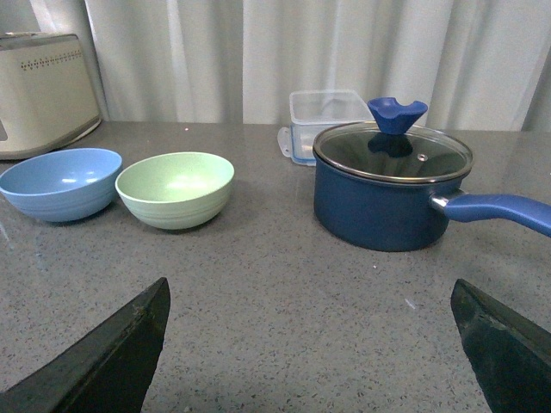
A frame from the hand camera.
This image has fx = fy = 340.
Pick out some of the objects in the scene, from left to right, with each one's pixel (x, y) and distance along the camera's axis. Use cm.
- beige toaster: [48, 102], 57.5 cm
- light blue bowl: [74, 184], 45.8 cm
- light green bowl: [179, 190], 44.8 cm
- clear plastic container: [312, 112], 72.0 cm
- blue pot with lid: [388, 183], 30.7 cm

